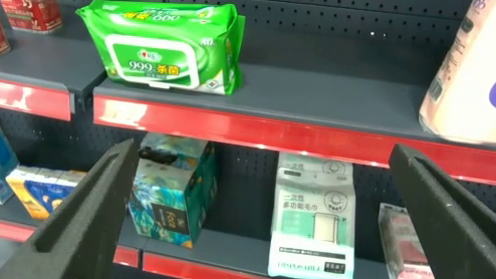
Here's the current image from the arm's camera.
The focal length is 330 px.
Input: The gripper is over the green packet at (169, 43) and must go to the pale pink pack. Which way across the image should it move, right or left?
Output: right
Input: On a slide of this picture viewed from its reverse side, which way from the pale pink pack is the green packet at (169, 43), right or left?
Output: right
